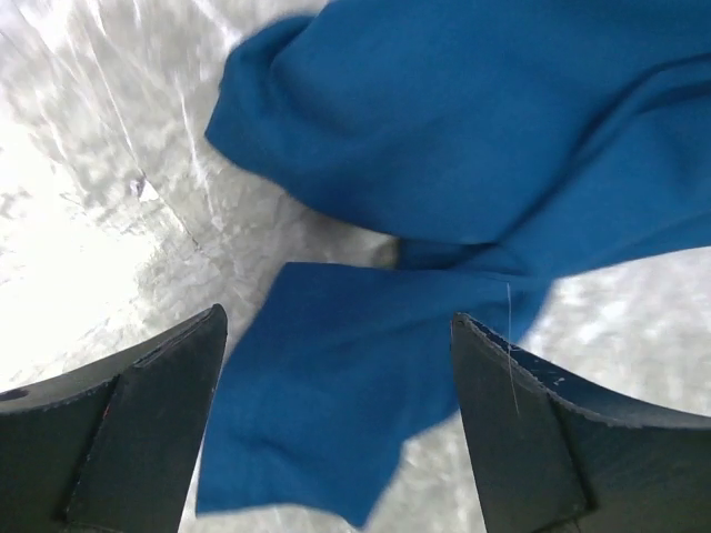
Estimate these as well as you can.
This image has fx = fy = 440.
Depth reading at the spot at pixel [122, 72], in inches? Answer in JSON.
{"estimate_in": 8.1}
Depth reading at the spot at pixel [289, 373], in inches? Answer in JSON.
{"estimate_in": 8.7}
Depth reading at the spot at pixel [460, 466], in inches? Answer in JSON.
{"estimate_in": 11.1}
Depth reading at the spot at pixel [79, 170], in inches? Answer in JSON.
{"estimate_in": 7.9}
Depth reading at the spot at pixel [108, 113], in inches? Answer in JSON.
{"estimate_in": 8.0}
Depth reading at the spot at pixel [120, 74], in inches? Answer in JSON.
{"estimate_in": 8.1}
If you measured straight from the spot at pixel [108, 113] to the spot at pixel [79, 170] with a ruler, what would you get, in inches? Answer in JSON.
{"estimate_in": 1.2}
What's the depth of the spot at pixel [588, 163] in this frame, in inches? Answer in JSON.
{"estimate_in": 9.7}
